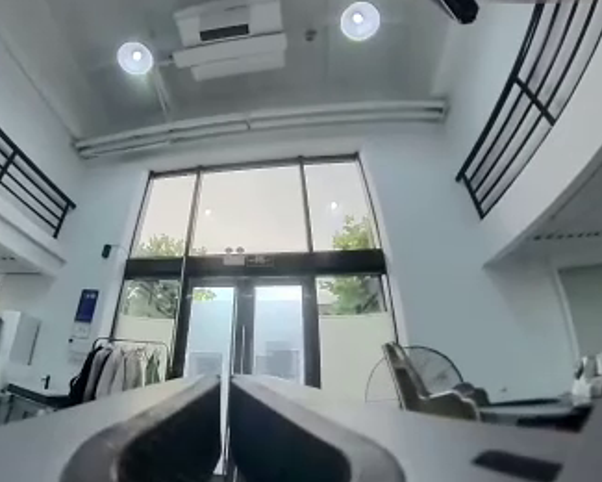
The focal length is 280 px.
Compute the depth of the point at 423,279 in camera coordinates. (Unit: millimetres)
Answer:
Close to 3282 mm.
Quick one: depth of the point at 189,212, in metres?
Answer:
3.847 m or so.
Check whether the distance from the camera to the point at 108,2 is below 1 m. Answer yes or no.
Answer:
no
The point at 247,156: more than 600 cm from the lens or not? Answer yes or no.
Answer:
no
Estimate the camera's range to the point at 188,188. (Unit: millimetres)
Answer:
4092 mm from the camera.
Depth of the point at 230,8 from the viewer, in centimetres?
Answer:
The depth is 288.7 cm.
